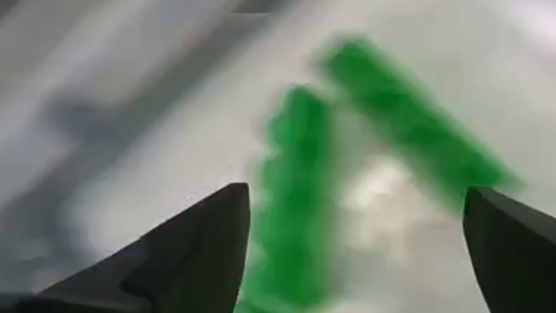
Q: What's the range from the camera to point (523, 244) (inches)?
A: 3.1
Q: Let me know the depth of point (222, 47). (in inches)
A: 13.5
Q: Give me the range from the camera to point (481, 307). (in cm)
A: 27.0
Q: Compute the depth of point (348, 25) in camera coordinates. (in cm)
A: 31.7
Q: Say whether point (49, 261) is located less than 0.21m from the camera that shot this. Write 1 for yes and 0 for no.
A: 0
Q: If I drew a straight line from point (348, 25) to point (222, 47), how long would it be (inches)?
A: 3.7
